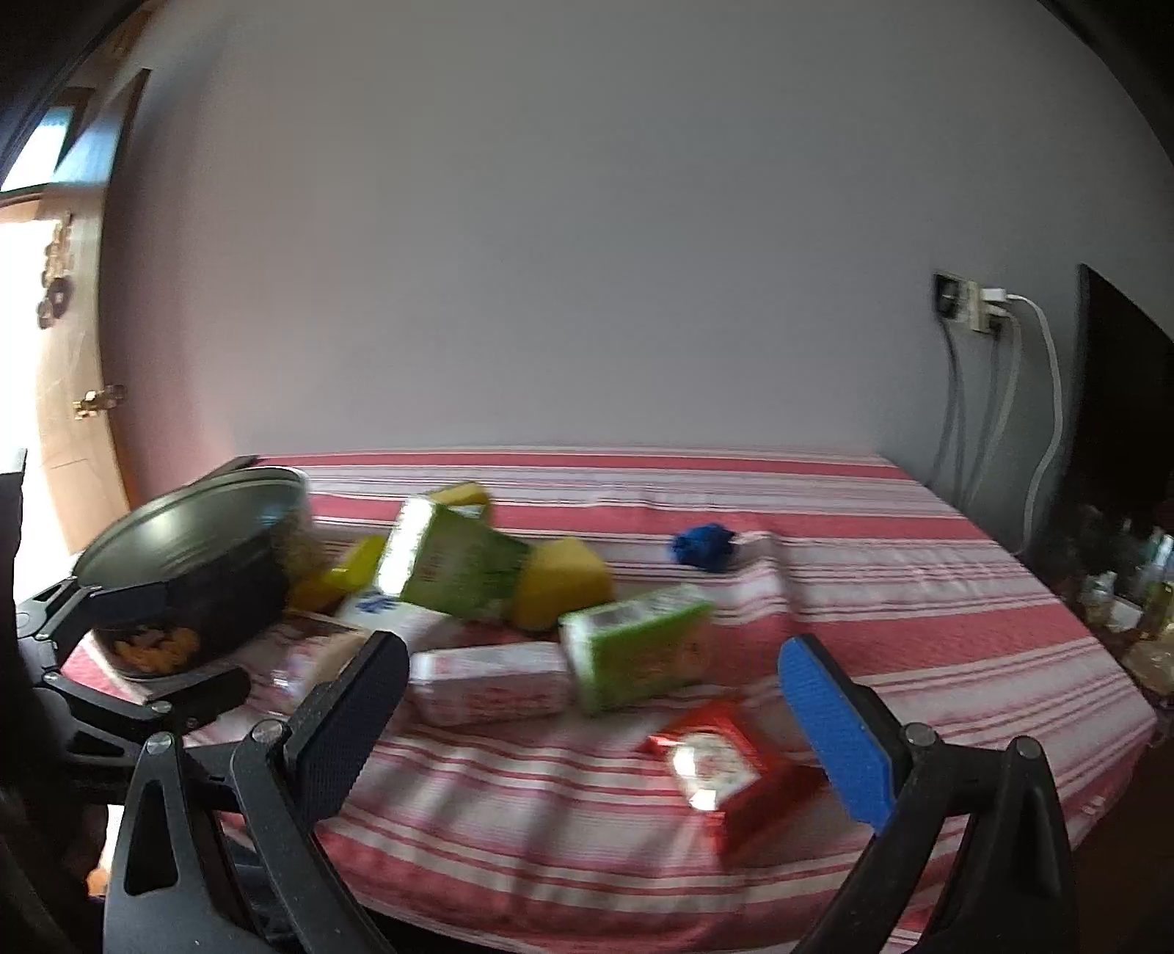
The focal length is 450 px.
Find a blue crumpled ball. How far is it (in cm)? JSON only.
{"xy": [701, 547], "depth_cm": 30.4}
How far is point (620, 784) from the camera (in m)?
0.162
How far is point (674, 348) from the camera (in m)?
0.555
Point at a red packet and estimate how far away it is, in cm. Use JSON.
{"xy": [727, 764], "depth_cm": 14.4}
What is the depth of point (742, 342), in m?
0.543
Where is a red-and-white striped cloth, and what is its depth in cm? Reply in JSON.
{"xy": [918, 588], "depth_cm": 27.1}
